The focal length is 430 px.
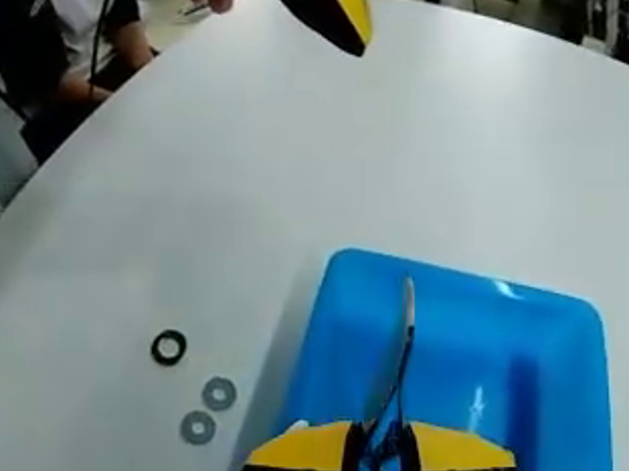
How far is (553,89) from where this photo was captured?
40.3 centimetres

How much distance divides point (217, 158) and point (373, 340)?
0.562 ft

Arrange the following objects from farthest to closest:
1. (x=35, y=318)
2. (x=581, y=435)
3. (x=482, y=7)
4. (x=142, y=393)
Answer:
(x=482, y=7), (x=35, y=318), (x=142, y=393), (x=581, y=435)

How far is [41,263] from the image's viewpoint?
230 mm

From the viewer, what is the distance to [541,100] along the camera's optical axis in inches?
15.12

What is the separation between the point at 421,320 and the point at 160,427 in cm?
13.1

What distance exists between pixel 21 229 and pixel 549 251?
0.357 metres

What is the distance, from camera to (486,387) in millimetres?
186

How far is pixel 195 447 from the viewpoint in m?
0.168

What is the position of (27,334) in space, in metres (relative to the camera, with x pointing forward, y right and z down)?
(0.197, -0.165, 0.054)

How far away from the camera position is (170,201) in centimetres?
26.7

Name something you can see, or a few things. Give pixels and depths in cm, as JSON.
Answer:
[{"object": "tweezers", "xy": [401, 336], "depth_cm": 19.8}, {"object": "table", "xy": [545, 142], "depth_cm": 32.9}]

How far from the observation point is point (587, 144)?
1.099ft

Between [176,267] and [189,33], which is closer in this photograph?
[176,267]

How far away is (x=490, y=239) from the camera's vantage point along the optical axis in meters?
0.253

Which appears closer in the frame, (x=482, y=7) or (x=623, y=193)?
(x=623, y=193)

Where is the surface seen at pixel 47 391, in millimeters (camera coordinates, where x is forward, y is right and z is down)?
(178, -141, 78)

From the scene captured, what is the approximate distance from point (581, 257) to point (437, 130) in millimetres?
153
